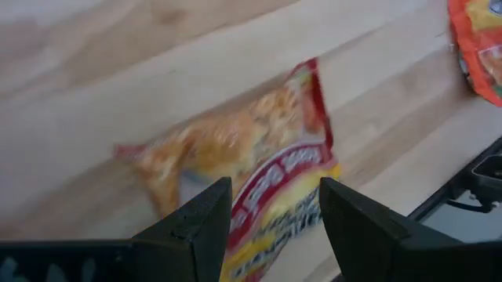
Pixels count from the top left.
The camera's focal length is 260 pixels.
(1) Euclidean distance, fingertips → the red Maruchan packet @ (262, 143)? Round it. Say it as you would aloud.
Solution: three inches
